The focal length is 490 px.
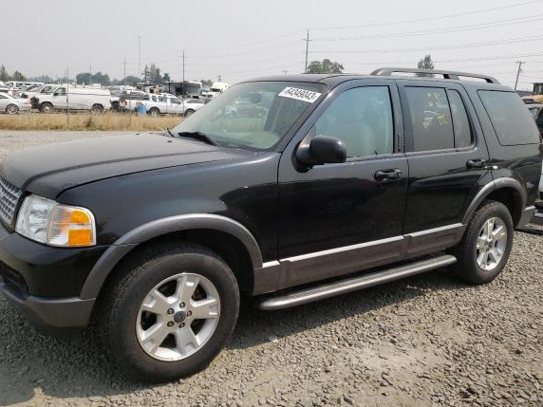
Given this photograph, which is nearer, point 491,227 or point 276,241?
point 276,241

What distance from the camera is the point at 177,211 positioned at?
2.79m

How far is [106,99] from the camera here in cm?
3364

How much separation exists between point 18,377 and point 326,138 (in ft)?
7.75

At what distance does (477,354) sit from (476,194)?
1.55m

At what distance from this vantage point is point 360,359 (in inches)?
131

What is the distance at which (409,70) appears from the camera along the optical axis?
14.1ft

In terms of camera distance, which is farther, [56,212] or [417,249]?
[417,249]

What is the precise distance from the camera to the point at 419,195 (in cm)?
395

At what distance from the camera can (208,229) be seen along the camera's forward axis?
117 inches

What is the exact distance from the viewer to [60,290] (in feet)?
8.48

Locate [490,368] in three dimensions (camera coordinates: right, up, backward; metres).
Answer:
(1.46, -1.10, -3.28)

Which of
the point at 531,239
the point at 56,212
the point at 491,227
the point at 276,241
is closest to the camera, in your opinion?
the point at 56,212

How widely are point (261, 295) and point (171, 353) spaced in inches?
33.4

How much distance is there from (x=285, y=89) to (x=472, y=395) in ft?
8.06

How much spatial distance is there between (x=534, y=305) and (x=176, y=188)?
3.37 metres

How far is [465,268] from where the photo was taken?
181 inches

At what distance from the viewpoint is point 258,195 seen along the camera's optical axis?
3097 mm

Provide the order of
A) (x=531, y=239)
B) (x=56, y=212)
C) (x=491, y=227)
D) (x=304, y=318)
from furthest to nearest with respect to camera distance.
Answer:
(x=531, y=239), (x=491, y=227), (x=304, y=318), (x=56, y=212)

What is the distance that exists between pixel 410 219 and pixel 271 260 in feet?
4.44

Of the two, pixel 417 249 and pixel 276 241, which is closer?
pixel 276 241

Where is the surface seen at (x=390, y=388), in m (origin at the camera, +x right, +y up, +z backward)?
(0.73, -1.13, -3.02)

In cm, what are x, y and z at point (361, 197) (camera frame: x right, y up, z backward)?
(65, 4, -356)
